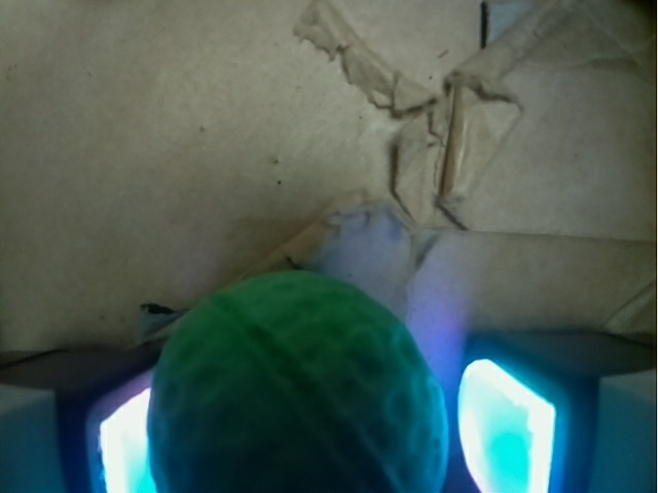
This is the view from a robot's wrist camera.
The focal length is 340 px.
### Let me know the depth of pixel (83, 336). (in cm) Roughly is fine. Digits only.
6

### Let me know the depth of pixel (33, 82). (in cm) Roughly is fine. Digits only.
6

### Let me know the depth of pixel (475, 142). (in cm) Roughly is fine. Digits only.
5

### Let me know the depth of pixel (563, 78). (in cm) Roughly is fine. Digits only.
5

### Let me know the depth of pixel (492, 24). (in cm) Roughly is fine. Digits only.
5

### Let me know the depth of pixel (480, 59). (in cm) Roughly is fine. Digits only.
5

